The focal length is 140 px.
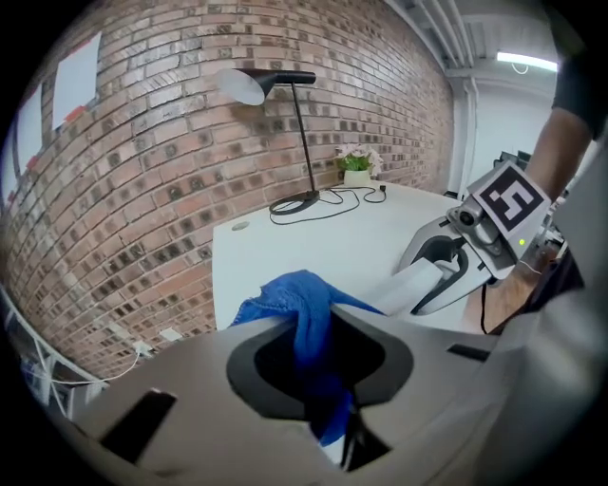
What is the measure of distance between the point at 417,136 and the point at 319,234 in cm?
146.4

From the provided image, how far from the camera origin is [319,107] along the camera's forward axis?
476 millimetres

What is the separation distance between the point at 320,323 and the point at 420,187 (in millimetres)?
1844

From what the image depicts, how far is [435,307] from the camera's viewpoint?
0.445 ft

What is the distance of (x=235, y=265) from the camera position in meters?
0.264

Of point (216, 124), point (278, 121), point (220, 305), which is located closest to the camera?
point (220, 305)

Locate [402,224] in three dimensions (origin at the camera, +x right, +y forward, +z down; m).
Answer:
(0.216, 0.324, -0.033)

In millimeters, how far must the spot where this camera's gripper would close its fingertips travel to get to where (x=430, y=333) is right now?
77

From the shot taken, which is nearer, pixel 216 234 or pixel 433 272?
pixel 433 272

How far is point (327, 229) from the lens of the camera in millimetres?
343

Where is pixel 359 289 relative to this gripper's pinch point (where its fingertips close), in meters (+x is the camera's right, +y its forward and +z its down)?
(0.055, 0.082, 0.021)

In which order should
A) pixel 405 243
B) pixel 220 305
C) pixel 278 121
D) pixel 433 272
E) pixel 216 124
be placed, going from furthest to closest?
pixel 278 121 > pixel 216 124 > pixel 405 243 > pixel 220 305 > pixel 433 272

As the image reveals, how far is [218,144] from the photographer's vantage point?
0.356m

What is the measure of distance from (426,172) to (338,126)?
1440mm

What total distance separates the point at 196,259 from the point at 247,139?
470mm

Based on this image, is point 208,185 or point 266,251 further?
point 208,185

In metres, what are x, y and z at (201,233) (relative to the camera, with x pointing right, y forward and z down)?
(-0.399, 0.428, -0.013)

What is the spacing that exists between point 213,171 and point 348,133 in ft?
2.016

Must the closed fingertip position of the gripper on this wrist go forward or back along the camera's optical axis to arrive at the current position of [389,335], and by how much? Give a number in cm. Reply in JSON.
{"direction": "back", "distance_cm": 5.0}

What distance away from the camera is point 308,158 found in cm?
47.8

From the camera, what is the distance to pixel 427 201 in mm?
428

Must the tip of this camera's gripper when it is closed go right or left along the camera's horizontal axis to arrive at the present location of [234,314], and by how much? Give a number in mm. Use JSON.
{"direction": "left", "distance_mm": 122}

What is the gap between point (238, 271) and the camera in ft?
0.819

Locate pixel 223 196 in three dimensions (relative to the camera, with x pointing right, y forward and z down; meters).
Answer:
(-0.313, 0.432, -0.140)

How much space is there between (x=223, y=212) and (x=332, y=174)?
0.502 meters

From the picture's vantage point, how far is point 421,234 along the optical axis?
0.166 meters

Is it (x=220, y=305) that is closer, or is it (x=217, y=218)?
(x=220, y=305)
